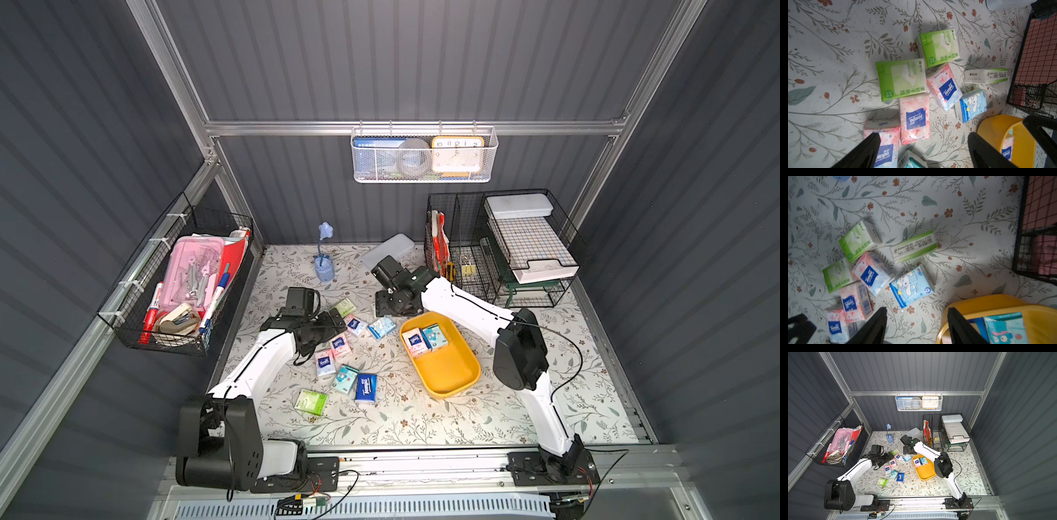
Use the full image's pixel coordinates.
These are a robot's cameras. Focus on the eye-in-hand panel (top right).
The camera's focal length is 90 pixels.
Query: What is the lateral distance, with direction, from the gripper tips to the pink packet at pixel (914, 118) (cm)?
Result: Left by 1.3 centimetres
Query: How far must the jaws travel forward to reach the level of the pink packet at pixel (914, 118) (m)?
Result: 0.049 metres
